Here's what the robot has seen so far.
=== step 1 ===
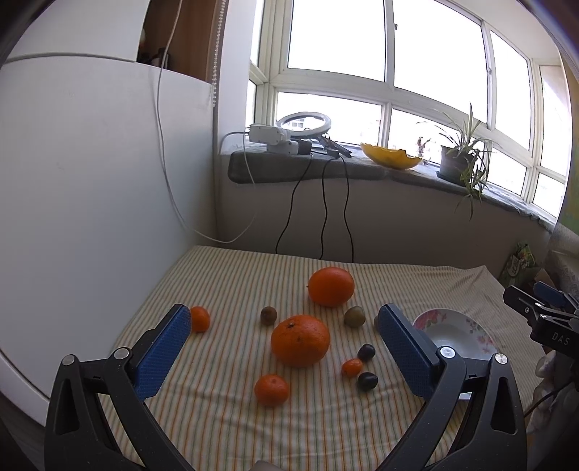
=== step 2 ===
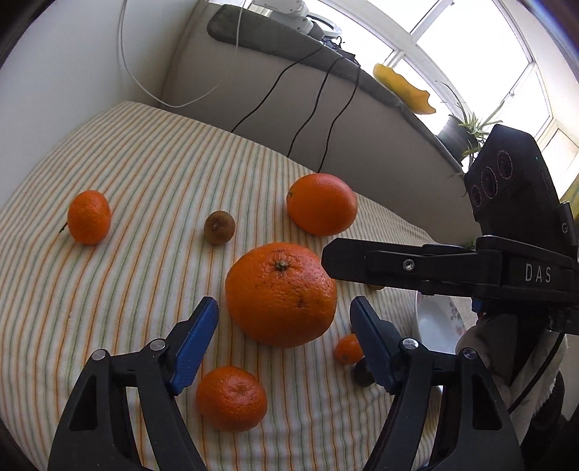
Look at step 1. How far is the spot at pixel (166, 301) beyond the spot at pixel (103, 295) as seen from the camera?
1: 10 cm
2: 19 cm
1: 10 cm
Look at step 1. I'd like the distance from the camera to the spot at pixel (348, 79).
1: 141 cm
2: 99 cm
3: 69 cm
2: 99 cm
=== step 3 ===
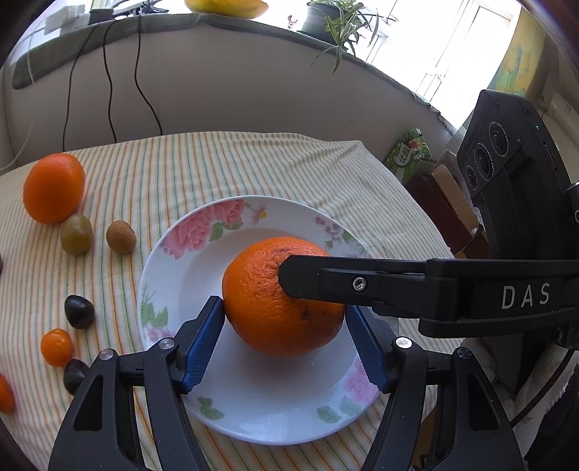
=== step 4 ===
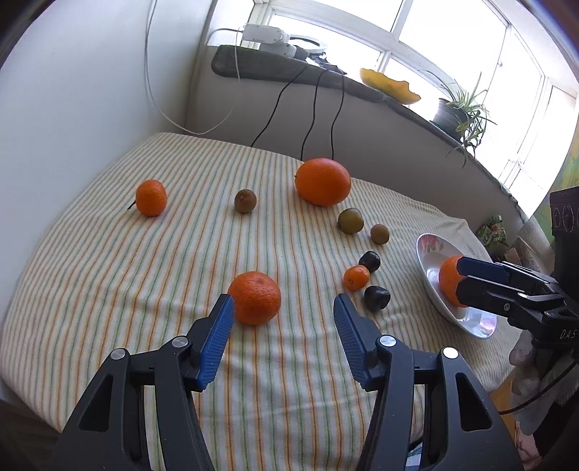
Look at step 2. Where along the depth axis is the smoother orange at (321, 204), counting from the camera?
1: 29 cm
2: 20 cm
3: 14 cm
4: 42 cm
2: 20 cm
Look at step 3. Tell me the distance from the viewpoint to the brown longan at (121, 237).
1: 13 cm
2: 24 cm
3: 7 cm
1: 13 cm
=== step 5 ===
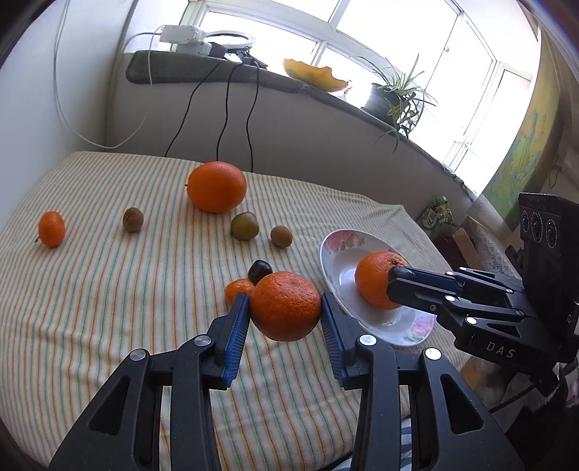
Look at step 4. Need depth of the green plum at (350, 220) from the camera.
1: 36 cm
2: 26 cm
2: 26 cm
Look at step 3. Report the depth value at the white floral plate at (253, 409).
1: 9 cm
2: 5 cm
1: 9 cm
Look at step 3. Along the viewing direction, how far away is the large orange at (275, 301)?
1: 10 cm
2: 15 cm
1: 10 cm
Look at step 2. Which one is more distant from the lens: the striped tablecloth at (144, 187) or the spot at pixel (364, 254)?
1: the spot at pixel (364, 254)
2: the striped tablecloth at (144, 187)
2: the striped tablecloth at (144, 187)
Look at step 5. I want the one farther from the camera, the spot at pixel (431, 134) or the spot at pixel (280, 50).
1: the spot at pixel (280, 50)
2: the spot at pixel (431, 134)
2: the spot at pixel (431, 134)
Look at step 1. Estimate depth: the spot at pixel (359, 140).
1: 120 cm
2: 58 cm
1: 120 cm
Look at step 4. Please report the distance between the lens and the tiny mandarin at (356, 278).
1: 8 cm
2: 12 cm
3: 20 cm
3: 20 cm
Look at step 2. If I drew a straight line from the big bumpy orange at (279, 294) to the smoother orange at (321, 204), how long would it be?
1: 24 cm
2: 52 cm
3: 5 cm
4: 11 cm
4: 11 cm
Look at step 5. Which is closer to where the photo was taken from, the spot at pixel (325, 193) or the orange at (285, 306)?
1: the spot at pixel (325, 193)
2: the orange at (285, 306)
2: the orange at (285, 306)
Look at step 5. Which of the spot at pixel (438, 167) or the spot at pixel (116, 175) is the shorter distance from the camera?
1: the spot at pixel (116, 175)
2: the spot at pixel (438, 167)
1: the spot at pixel (116, 175)
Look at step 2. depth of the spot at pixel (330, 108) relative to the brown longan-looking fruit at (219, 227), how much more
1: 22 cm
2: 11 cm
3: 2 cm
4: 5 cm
1: 22 cm
